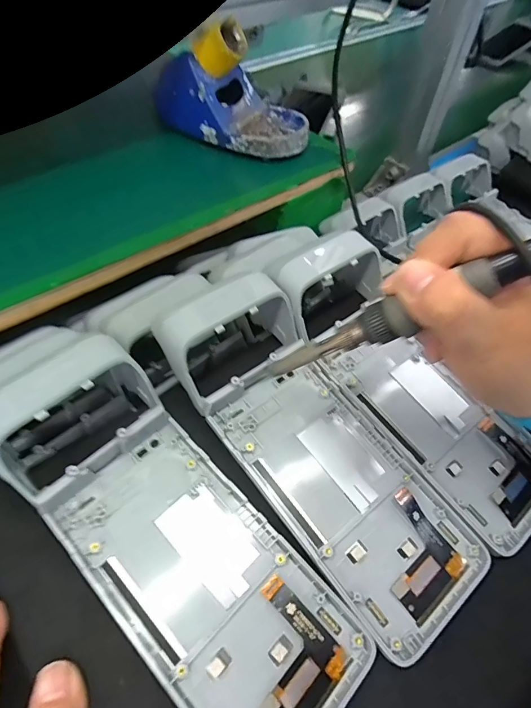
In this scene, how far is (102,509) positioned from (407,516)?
165mm

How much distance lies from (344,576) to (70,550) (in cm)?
13.7

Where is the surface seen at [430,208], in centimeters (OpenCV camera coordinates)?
(20.2, -17.9, 51.3)

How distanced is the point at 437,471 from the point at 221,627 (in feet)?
0.484

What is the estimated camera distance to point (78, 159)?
1.526ft

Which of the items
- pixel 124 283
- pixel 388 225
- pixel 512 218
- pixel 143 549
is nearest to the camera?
pixel 143 549

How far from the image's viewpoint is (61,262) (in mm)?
458

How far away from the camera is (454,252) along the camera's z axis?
171 mm

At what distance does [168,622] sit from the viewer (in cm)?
19.7

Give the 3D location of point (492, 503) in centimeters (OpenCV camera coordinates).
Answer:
(13.3, 8.8, 24.5)

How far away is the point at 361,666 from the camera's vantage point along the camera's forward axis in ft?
0.642

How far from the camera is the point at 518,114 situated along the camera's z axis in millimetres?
535

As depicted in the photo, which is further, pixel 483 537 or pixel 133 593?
pixel 483 537

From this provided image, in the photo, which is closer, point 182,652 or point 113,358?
point 182,652

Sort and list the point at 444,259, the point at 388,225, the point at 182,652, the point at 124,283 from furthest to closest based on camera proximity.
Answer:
the point at 388,225, the point at 124,283, the point at 182,652, the point at 444,259

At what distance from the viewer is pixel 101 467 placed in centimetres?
22.8

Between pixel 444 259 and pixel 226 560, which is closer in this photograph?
pixel 444 259

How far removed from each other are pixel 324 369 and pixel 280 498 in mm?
89

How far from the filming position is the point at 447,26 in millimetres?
433

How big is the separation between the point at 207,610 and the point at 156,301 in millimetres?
184

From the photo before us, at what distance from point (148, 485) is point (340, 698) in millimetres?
134

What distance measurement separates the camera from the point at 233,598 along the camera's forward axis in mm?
204

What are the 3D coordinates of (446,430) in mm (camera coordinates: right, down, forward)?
(117, 49, 269)
